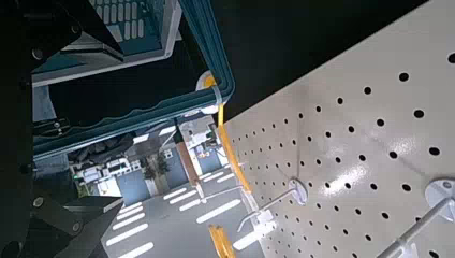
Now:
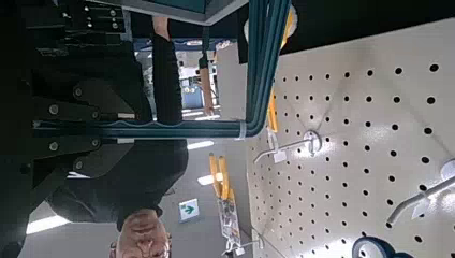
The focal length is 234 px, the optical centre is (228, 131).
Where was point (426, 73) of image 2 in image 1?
[363, 97]
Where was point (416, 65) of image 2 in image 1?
[352, 91]
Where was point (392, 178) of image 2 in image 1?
[385, 216]
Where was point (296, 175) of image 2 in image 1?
[298, 230]
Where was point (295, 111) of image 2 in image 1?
[273, 161]
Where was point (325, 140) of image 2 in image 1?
[309, 185]
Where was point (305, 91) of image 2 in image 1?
[274, 140]
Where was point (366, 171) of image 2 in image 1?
[358, 212]
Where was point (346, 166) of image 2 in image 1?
[337, 210]
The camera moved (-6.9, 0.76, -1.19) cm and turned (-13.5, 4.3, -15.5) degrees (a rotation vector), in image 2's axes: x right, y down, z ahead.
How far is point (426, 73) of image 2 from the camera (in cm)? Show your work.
Match in image 1: (363, 97)
Lens distortion: small
Without the rotation = (363, 97) rotated by (13.5, -4.3, 15.5) degrees = (357, 77)
Parallax in x = 357 - 426 = -69 px
Pixels from centre = 357 - 228 = 129 px
Depth = (focal length * move right - pixels from centre * move ahead) / parallax = (234 * (-6.9) - 129 * (-1.19)) / (-69) = (-1614.6 - (-153.51)) / (-69) = -1461.09 / (-69) = 21.2 cm
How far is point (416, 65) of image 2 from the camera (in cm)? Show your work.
Match in image 1: (352, 91)
Lens distortion: small
Without the rotation = (352, 91) rotated by (13.5, -4.3, 15.5) degrees = (350, 68)
Parallax in x = 350 - 416 = -66 px
Pixels from centre = 350 - 228 = 122 px
Depth = (focal length * move right - pixels from centre * move ahead) / parallax = (234 * (-6.9) - 122 * (-1.19)) / (-66) = (-1614.6 - (-145.18)) / (-66) = -1469.42 / (-66) = 22.3 cm
